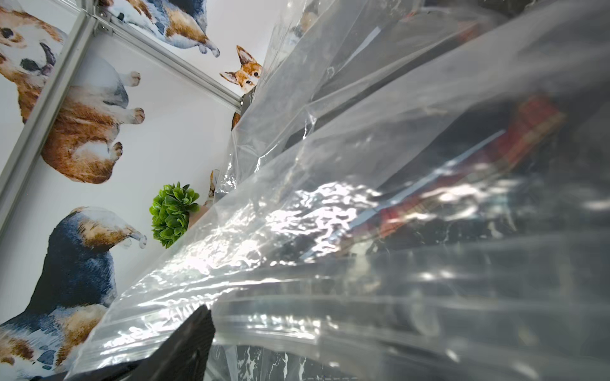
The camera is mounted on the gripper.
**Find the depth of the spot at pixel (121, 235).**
54.5 centimetres

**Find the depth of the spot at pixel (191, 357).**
6.8 centimetres

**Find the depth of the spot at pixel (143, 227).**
57.5 centimetres

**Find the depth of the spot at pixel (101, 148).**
53.5 centimetres

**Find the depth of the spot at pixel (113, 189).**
54.2 centimetres

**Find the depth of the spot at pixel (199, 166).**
69.5 centimetres

